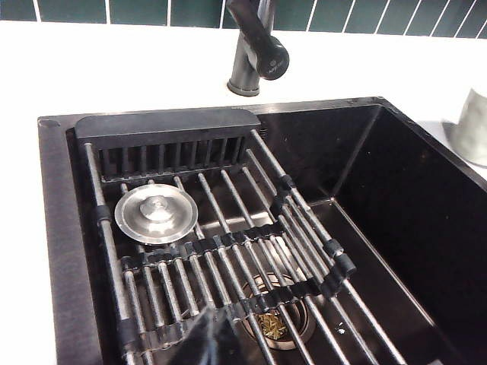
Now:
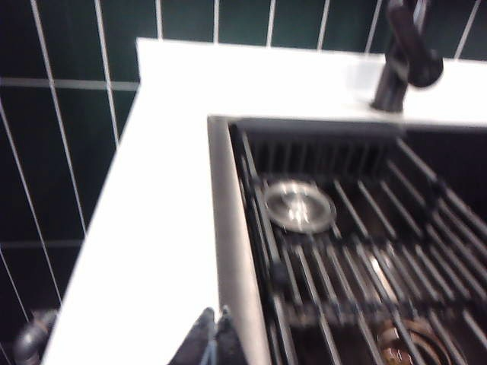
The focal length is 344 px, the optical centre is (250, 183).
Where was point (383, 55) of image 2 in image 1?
[237, 32]
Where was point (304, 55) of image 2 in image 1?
[153, 30]
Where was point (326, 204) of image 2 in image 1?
[188, 205]
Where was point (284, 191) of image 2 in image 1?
[143, 200]
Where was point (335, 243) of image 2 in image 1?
[197, 248]
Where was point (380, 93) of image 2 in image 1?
[237, 73]
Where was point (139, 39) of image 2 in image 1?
out of view
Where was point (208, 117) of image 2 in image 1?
[40, 122]
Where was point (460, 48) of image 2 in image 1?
[310, 19]
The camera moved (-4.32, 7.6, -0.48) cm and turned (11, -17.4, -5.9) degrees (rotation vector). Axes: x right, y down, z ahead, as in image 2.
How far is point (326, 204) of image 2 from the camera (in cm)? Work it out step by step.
Same point in image 1: (188, 205)
Lens distortion: small
With the camera's turn undone = (188, 205) rotated by (-11, 17.4, 5.9) degrees = (288, 272)
Parallax in y = 272 - 204 = 68 px
Pixels from centre = 272 - 183 = 89 px
Depth = (focal length × move down - pixels from centre × move ahead) / parallax = (344 × 7.6 - 89 × (-0.48)) / 68 = (2614.4 - (-42.72)) / 68 = 2657.12 / 68 = 39.1 cm
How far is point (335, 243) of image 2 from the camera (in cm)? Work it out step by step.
Same point in image 1: (197, 248)
Lens distortion: small
With the camera's turn undone = (197, 248) rotated by (-11, 17.4, 5.9) degrees = (292, 319)
Parallax in y = 319 - 243 = 76 px
Pixels from centre = 319 - 183 = 136 px
Depth = (focal length × move down - pixels from centre × move ahead) / parallax = (344 × 7.6 - 136 × (-0.48)) / 76 = (2614.4 - (-65.28)) / 76 = 2679.68 / 76 = 35.3 cm
